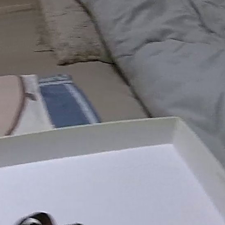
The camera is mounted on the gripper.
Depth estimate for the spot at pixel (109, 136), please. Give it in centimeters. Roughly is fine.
Roughly 44 cm from the viewpoint.
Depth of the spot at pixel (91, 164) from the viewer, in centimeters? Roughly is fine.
42 cm, roughly.
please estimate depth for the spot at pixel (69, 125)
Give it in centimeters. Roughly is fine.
Around 48 cm.
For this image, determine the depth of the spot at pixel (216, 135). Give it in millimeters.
Looks like 429 mm.
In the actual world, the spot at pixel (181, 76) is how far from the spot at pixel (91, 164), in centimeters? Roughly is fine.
~22 cm
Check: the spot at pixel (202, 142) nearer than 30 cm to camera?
No
